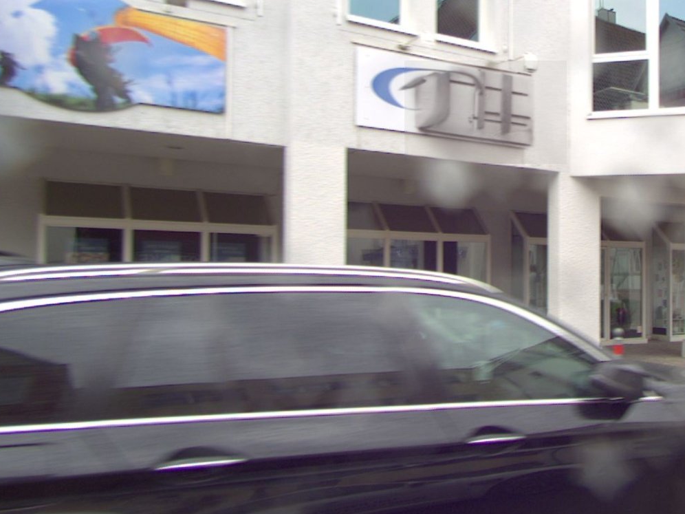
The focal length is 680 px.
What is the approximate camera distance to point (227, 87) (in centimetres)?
826

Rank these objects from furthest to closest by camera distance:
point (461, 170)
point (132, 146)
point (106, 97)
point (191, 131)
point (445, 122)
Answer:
point (461, 170), point (132, 146), point (445, 122), point (191, 131), point (106, 97)

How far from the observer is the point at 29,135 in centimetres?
954

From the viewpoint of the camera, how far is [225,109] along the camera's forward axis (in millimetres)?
8285

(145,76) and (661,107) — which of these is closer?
(145,76)

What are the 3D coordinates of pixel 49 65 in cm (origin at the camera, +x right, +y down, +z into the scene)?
(-292, -189, 764)

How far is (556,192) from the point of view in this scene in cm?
973

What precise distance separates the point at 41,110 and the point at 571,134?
6759mm

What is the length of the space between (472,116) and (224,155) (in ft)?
12.4

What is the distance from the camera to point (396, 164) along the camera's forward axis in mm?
10504

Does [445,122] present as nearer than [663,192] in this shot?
Yes

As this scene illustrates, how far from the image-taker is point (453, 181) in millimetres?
12037

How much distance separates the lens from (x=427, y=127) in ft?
29.4

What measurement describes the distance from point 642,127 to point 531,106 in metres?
1.66

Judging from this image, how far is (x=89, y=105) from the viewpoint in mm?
7758

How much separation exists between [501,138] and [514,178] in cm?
233

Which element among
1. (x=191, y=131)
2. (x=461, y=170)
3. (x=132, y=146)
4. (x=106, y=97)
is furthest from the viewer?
(x=461, y=170)

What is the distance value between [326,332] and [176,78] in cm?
627

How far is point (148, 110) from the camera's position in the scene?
7957 millimetres

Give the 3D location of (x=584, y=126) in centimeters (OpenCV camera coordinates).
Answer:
(359, -188, 965)

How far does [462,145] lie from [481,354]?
6.27 m

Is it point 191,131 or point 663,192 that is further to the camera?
point 663,192

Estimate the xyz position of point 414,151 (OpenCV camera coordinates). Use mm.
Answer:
(994, -1368, 9165)
